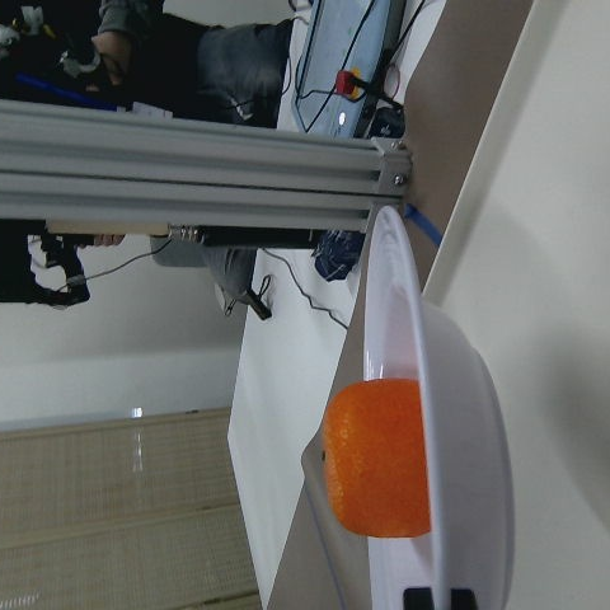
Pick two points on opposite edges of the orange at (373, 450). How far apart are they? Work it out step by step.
Real span ≈ 5.3 cm
Endpoints: (368, 381), (380, 536)
Apparent span = √((380 - 368)² + (536 - 381)²) = 155 px
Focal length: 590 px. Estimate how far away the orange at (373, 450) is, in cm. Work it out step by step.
Depth = focal length · real span / apparent span = 590 · 5.3 / 155 = 20.2 cm
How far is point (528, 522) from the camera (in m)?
0.32
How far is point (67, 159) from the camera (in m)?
0.34
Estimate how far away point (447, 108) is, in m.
0.39
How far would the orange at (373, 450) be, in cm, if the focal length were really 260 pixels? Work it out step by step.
Depth = focal length · real span / apparent span = 260 · 5.3 / 155 = 8.9 cm
